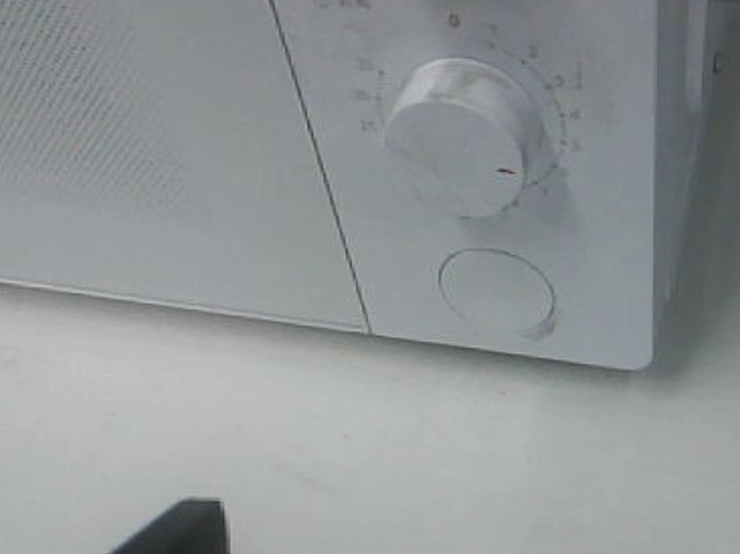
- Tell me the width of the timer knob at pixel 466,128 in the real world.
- About 36mm
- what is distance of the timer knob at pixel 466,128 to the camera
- About 238mm
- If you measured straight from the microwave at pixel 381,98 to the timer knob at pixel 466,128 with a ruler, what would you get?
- About 33mm
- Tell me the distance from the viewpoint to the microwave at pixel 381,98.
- About 259mm
